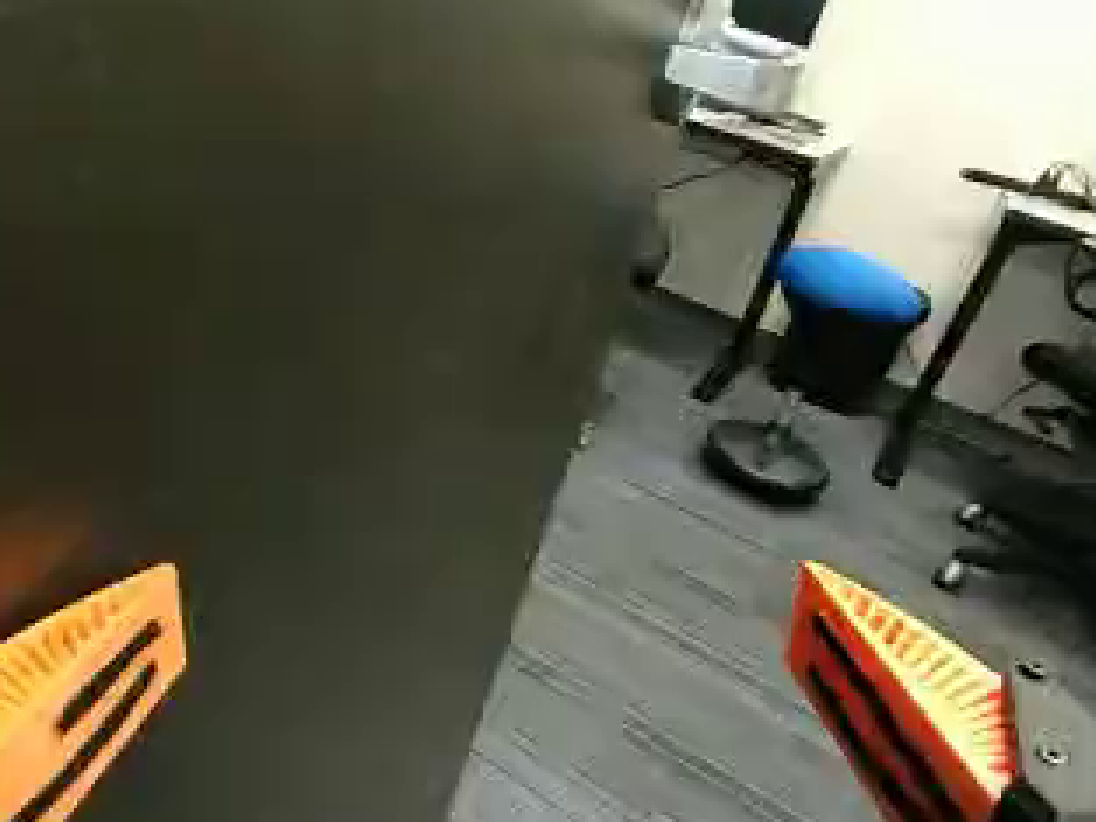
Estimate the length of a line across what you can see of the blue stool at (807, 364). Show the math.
Physical span: about 62.2 cm
Endpoints: (735, 485), (870, 260)
Span in pixels = sqrt((870 - 735)^2 + (485 - 260)^2) = 262 px
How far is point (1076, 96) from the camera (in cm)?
227.8
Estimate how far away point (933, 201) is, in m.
2.54
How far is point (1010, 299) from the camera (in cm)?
251.2
